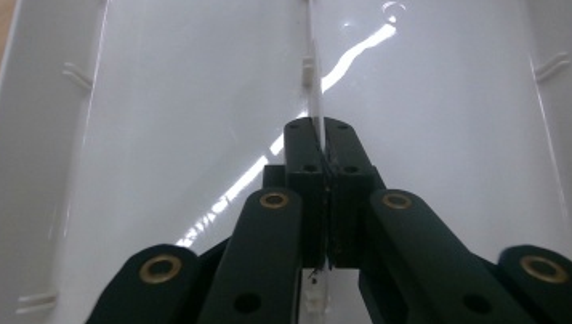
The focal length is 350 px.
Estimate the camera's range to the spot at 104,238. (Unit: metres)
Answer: Looking through the camera, the spot at 104,238 is about 0.162 metres away.
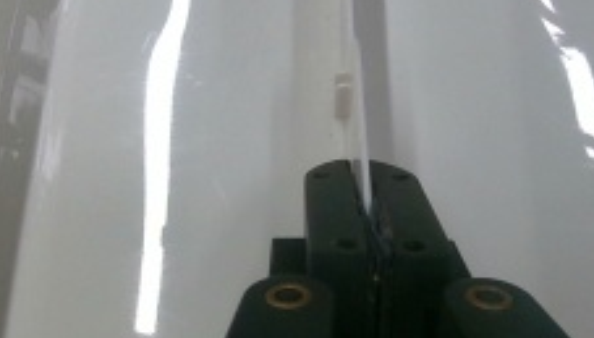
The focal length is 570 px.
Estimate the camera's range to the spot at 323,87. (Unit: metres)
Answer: Looking through the camera, the spot at 323,87 is about 0.201 metres away.
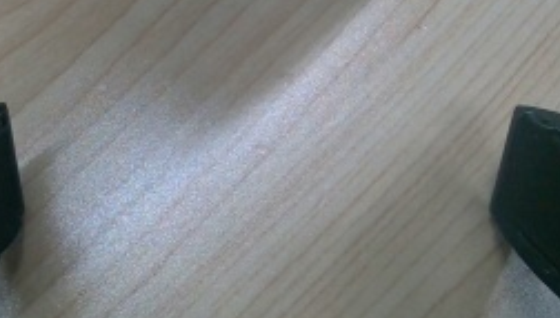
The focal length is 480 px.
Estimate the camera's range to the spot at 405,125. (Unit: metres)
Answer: Looking through the camera, the spot at 405,125 is about 0.109 metres away.
